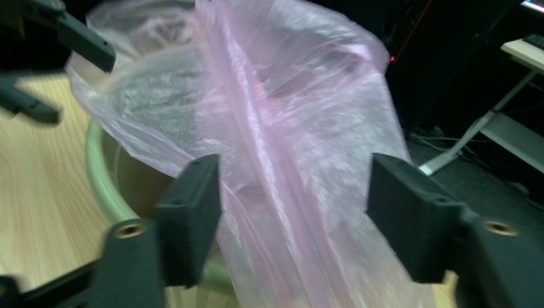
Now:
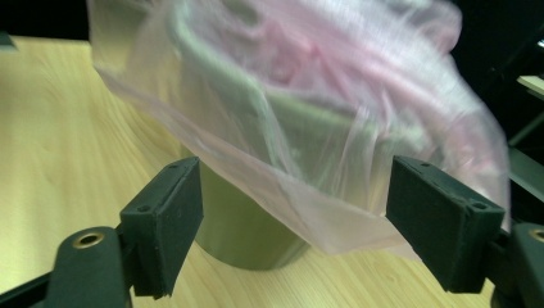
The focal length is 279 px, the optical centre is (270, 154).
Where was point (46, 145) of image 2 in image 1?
[1, 224]
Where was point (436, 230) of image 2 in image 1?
on the gripper
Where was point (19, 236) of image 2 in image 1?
out of view
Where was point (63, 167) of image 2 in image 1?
[22, 249]
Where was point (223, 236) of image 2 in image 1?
out of view
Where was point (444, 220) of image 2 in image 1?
on the gripper
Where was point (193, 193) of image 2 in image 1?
on the gripper
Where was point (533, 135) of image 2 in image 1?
[517, 98]
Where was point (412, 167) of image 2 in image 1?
on the gripper
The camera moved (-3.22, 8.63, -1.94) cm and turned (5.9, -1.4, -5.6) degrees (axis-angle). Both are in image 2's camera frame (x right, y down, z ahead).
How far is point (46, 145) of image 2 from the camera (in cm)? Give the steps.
Match in image 1: (1, 224)
Lens distortion: small
With the camera's turn undone = (1, 224) rotated by (-5.9, 1.4, 5.6) degrees = (0, 227)
Disparity in y = 227 - 145 = 82 px
Pixels from centre = 227 - 154 = 73 px
Depth = (focal length · move down - pixels from centre · move ahead) / disparity = (279 · 8.63 - 73 · (-1.94)) / 82 = (2407.77 - (-141.62)) / 82 = 2549.39 / 82 = 31.1 cm
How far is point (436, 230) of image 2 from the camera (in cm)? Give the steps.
Match in image 1: it moves with the camera, so can't triangulate
Depth ≈ 7.3 cm
